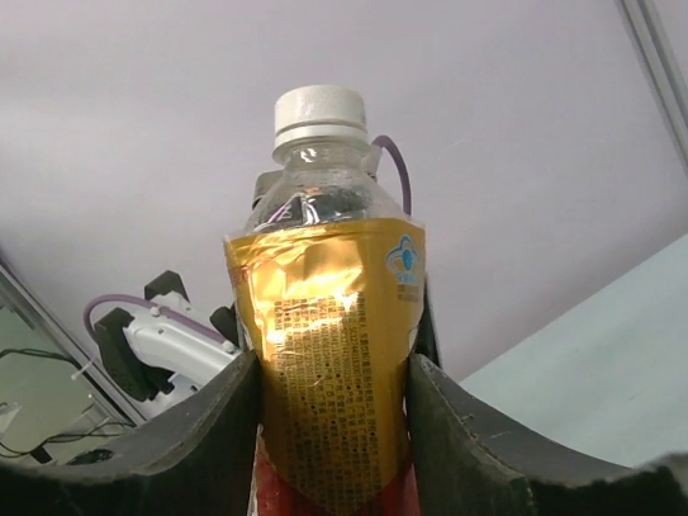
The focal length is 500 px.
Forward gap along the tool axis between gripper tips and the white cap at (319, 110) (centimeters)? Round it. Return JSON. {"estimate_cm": 7}
